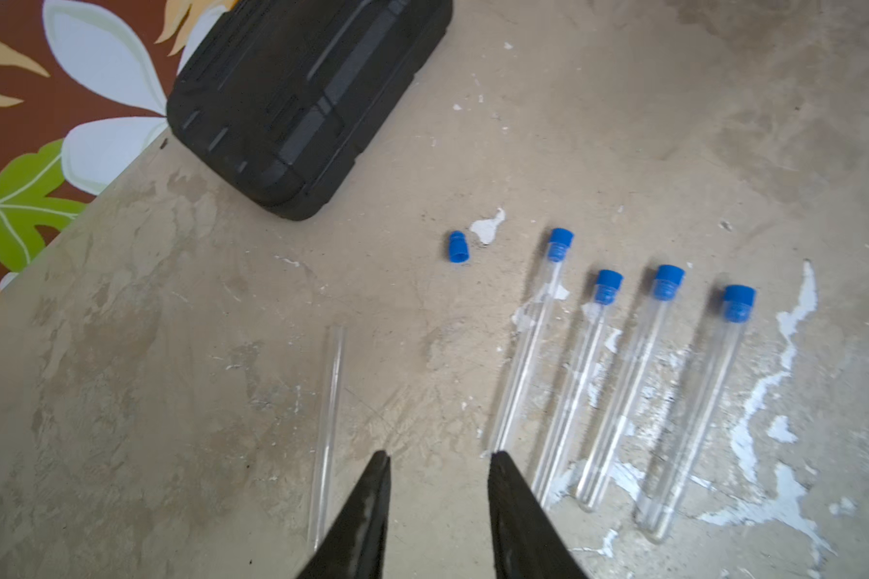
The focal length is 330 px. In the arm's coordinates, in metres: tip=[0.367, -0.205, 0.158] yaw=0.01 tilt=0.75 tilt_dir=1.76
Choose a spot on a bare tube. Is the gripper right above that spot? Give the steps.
Bare tube: at (337, 332)
Going straight down, the gripper lands at: (474, 419)
Gap right in the picture ≈ -0.109 m
Gap up in the picture ≈ 0.061 m
Picture right, in the arm's axes = (cos(yaw), sin(yaw)) = (cos(0.01), sin(0.01)) = (1.000, 0.010)
Picture up, in the arm's axes = (-sin(yaw), cos(yaw)) = (-0.010, 1.000)
Move = gap right × picture right + gap up × picture up = -0.109 × (1.000, 0.010) + 0.061 × (-0.010, 1.000) = (-0.110, 0.060) m
New position = tip + move = (0.367, -0.205) + (-0.110, 0.060) = (0.257, -0.145) m
Length of the move = √((-0.110)² + 0.060²) = 0.125 m
Lined up (within 0.02 m)? 0.125 ≥ 0.02, so no
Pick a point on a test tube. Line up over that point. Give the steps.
Test tube: at (656, 511)
Going straight down, the gripper lands at: (474, 419)
Gap right in the picture ≈ 0.112 m
Gap up in the picture ≈ -0.051 m
Picture right, in the arm's axes = (cos(yaw), sin(yaw)) = (cos(0.01), sin(0.01)) = (1.000, 0.010)
Picture up, in the arm's axes = (-sin(yaw), cos(yaw)) = (-0.010, 1.000)
Move = gap right × picture right + gap up × picture up = 0.112 × (1.000, 0.010) + (-0.051) × (-0.010, 1.000) = (0.113, -0.050) m
New position = tip + move = (0.367, -0.205) + (0.113, -0.050) = (0.480, -0.255) m
Length of the move = √(0.113² + (-0.050)²) = 0.124 m
Already lined up (within 0.02 m)? 0.124 ≥ 0.02, so no
